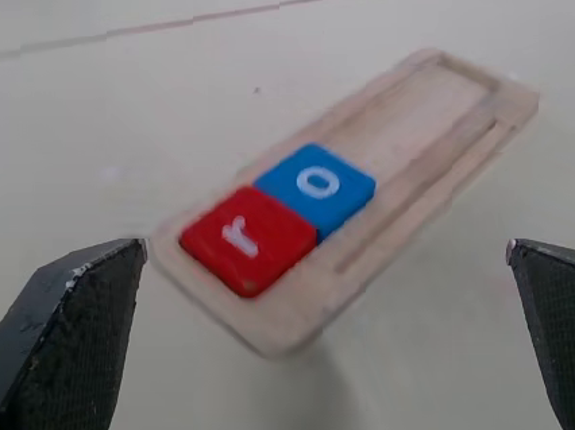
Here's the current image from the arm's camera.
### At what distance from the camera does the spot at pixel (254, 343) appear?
I'd estimate 142 millimeters.

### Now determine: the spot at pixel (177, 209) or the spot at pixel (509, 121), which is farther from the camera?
The spot at pixel (509, 121), I'd say.

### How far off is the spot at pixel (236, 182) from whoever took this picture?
About 181 millimeters from the camera.

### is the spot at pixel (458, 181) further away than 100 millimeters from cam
Yes.

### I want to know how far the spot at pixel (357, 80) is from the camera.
Somewhere near 229 millimeters.

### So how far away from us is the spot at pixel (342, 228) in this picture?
Looks like 172 millimeters.

